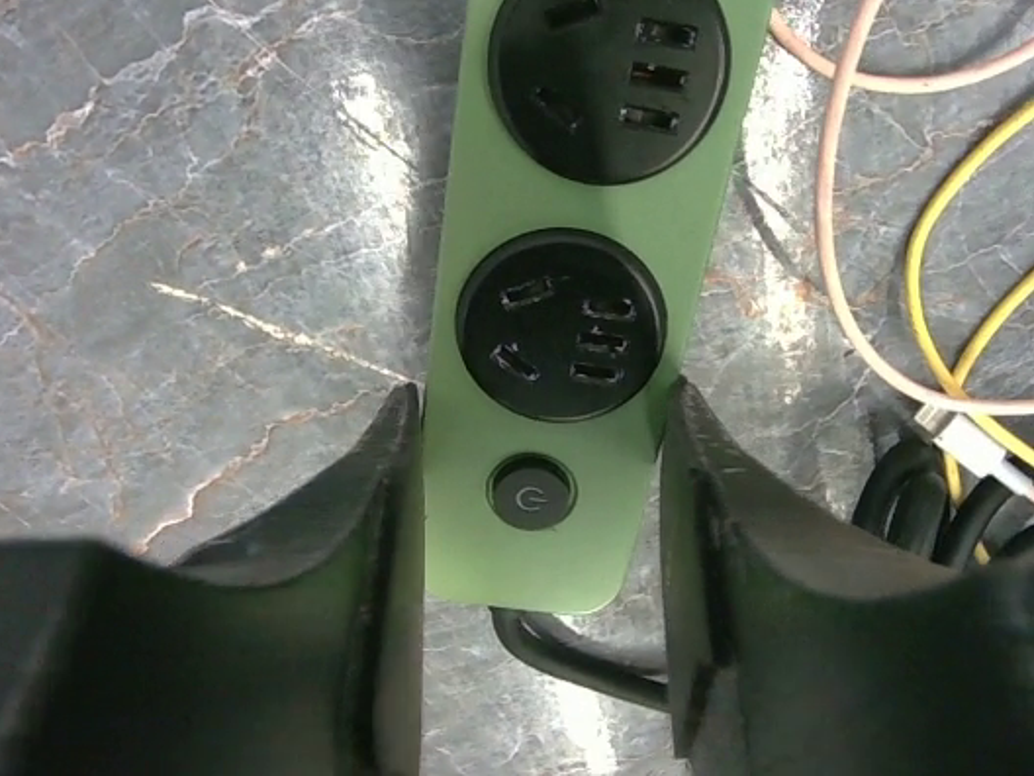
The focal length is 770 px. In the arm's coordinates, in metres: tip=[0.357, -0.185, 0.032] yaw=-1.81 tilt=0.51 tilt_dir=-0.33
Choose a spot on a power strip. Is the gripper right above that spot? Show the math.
Power strip: pixel (584, 226)
Where the gripper would land: (554, 403)
Gap right in the picture ≈ 0.004 m
Gap up in the picture ≈ 0.038 m
Picture right, in the arm's axes = (cos(yaw), sin(yaw)) = (cos(-1.81), sin(-1.81)) = (-0.237, -0.972)
Picture up, in the arm's axes = (-sin(yaw), cos(yaw)) = (0.972, -0.237)
Move = gap right · picture right + gap up · picture up = 0.004 · (-0.237, -0.972) + 0.038 · (0.972, -0.237) = (0.036, -0.013) m
Goal = tip + move = (0.357, -0.185) + (0.036, -0.013) = (0.393, -0.198) m
Length of the move = √(0.036² + (-0.013)²) = 0.038 m
Lined up (within 0.02 m)? 0.038 ≥ 0.02, so no
